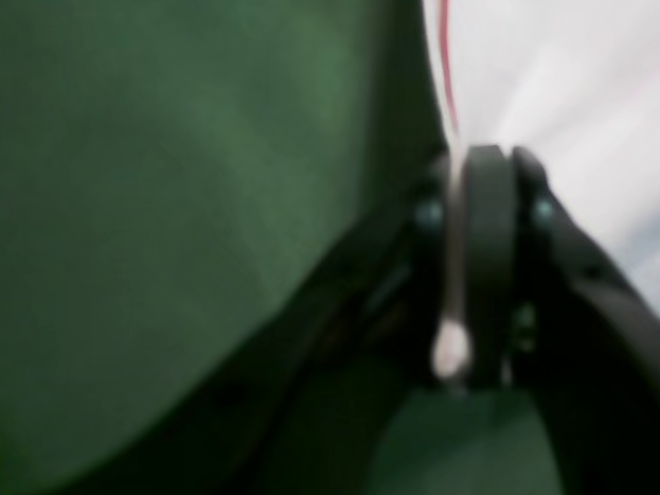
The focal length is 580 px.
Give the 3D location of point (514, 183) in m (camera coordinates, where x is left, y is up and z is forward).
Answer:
(-0.033, 0.012, 0.101)

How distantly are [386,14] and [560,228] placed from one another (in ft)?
0.355

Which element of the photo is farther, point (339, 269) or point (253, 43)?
point (253, 43)

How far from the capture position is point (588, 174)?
0.154m

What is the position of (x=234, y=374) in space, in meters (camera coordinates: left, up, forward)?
(0.010, -0.015, 0.072)

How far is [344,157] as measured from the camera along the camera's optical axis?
0.173m

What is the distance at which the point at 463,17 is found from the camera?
159 mm

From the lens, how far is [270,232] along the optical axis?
175 mm

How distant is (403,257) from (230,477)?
4.5cm

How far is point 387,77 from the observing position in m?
0.173

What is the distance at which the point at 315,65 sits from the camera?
6.85 inches

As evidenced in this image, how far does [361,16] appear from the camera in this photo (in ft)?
0.569

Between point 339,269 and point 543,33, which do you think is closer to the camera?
point 339,269

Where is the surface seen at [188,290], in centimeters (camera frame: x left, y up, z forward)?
(3.8, -1.2, 17.6)

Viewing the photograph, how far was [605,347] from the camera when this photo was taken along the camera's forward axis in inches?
2.80

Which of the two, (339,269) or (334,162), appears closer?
(339,269)

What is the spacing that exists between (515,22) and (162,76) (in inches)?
4.01

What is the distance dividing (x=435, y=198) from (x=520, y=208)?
1.6cm

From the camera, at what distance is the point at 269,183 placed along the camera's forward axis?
17.5 cm

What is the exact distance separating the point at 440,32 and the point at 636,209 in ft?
0.255

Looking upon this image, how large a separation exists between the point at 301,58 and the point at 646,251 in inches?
4.67
